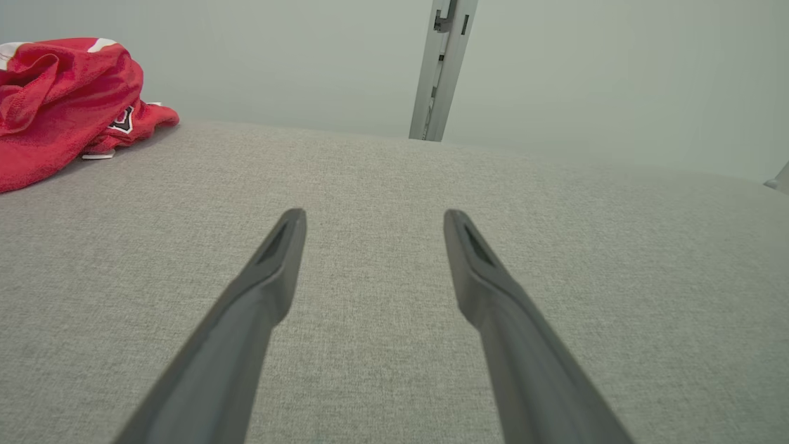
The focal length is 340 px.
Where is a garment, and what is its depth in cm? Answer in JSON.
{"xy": [34, 108], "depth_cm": 27.9}
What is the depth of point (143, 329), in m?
0.19
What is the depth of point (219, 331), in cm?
6.7
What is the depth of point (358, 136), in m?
0.45
